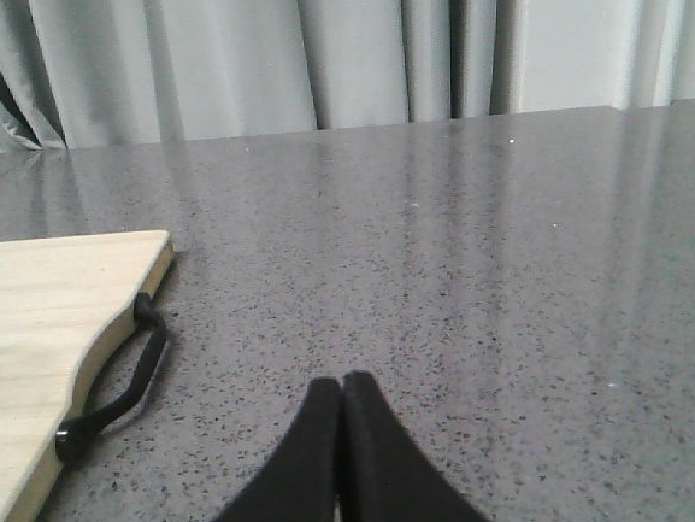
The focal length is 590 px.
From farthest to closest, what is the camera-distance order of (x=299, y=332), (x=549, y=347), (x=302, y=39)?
1. (x=302, y=39)
2. (x=299, y=332)
3. (x=549, y=347)

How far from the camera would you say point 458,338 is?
28.6 centimetres

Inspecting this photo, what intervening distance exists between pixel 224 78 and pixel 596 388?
558mm

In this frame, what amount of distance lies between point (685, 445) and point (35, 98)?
693 mm

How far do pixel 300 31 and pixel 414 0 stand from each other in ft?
0.429

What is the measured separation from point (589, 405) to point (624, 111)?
544 mm

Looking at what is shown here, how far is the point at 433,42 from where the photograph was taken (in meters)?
0.669

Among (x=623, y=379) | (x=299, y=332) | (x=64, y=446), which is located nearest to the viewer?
(x=64, y=446)

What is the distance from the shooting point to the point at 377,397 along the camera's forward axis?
0.339ft

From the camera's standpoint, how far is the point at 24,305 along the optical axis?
1.011 ft

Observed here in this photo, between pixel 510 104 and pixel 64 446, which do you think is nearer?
pixel 64 446

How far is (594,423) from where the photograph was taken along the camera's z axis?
0.746 feet

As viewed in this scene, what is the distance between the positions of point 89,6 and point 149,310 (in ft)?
1.590

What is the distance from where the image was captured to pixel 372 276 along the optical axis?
13.77 inches

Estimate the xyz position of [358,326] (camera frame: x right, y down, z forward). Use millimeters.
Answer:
(6, 33, 301)

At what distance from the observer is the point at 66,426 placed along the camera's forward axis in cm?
22.0

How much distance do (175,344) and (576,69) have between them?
23.20 inches

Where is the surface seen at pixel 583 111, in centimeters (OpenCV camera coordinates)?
(27.5, -17.4, 69.0)

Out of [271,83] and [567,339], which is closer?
[567,339]

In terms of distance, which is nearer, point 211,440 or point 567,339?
point 211,440

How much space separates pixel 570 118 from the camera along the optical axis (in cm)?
66.5

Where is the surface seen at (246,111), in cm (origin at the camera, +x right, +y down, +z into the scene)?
(-11.8, -17.4, 68.7)

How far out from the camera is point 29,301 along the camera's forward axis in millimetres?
310
